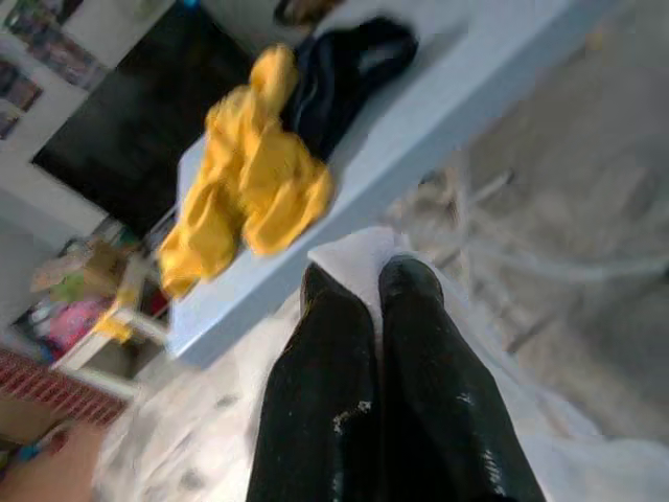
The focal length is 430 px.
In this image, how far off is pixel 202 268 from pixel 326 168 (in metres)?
0.211

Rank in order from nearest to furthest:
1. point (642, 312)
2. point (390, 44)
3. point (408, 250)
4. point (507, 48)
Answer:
point (408, 250) < point (507, 48) < point (390, 44) < point (642, 312)

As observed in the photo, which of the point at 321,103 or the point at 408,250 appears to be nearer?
the point at 408,250

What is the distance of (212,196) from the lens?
534mm

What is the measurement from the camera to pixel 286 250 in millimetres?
484

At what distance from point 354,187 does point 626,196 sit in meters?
0.870

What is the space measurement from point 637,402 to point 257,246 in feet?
2.563

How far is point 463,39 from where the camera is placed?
0.507m

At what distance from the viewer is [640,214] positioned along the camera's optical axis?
37.91 inches

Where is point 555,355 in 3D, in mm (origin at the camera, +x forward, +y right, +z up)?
(913, 475, -226)

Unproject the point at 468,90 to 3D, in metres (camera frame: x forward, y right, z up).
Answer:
(0.440, 0.138, 0.166)

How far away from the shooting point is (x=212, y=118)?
62.7 centimetres

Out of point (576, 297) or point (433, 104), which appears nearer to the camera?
point (433, 104)

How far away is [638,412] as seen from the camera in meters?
0.791

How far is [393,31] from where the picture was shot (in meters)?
0.543

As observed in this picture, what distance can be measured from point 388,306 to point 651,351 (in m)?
0.975

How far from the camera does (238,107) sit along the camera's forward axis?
56.1 centimetres

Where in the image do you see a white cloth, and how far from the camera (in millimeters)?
(355, 249), 94 millimeters
